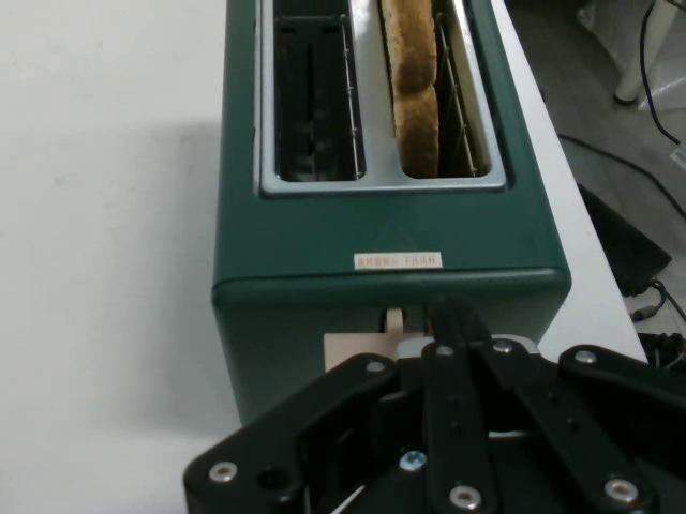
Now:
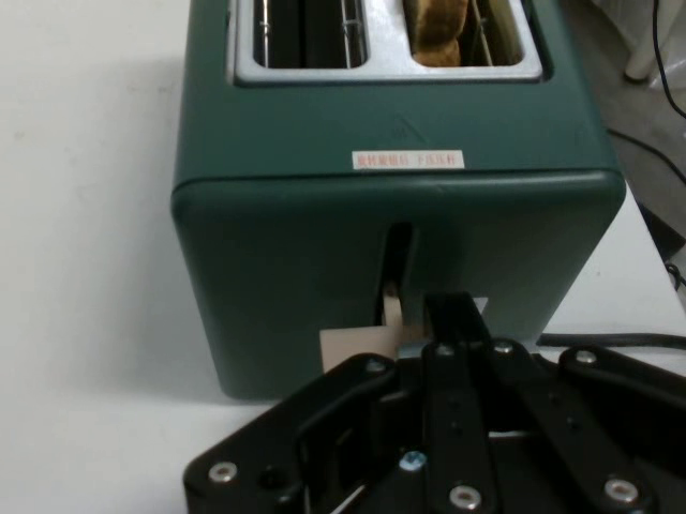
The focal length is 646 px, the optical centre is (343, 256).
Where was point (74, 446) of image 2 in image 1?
[116, 475]
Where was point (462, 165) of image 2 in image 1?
[440, 265]
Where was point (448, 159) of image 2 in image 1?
[429, 259]
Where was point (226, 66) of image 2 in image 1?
[253, 179]
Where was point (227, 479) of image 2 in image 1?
on the gripper
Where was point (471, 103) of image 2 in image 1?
[448, 210]
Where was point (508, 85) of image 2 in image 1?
[478, 193]
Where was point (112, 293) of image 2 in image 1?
[144, 339]
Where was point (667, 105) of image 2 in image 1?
[654, 127]
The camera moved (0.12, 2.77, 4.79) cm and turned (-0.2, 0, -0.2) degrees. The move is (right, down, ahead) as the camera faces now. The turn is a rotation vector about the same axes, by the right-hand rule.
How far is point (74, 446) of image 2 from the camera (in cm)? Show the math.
Same point in image 1: (116, 475)
Lens distortion: small
With the camera's turn undone = (116, 475) rotated by (0.2, 0, 0.2) degrees = (116, 472)
Disparity in x = 116 − 74 = 42 px
Pixels from centre = 116 − 343 = -227 px
Depth = (focal length × move right − pixels from centre × move ahead) / disparity = (646 × 0.12 − (-227) × 4.79) / 42 = (77.52 − (-1087.33)) / 42 = 1164.85 / 42 = 27.7 cm
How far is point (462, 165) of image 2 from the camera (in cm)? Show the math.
Same point in image 1: (440, 265)
Lens distortion: small
With the camera's turn undone = (440, 265) rotated by (0.2, 0, 0.2) degrees = (440, 263)
Disparity in y = 263 − 165 = 98 px
Pixels from centre = 263 − 256 = 7 px
Depth = (focal length × move down − pixels from centre × move ahead) / disparity = (646 × 2.77 − 7 × 4.79) / 98 = (1789.42 − 33.53) / 98 = 1755.89 / 98 = 17.9 cm
